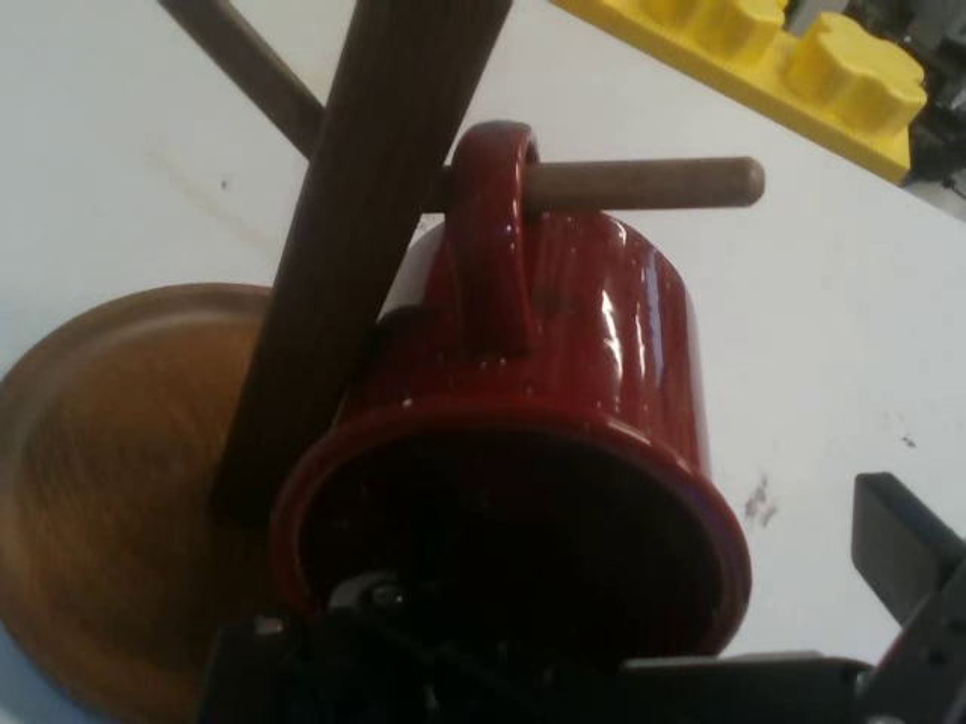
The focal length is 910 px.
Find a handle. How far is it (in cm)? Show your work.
Location: (485, 214)
Edges: (487, 353), (491, 122)
Size in the image = sqrt((491 - 487)^2 + (353 - 122)^2) = 231 px
True size ≈ 4.5 cm
Distance from the camera = focal length * true size / size in the image = 910 * 4.5 / 231 = 17.7 cm
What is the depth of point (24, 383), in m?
0.246
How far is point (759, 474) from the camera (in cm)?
36.6
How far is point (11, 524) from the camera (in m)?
0.226
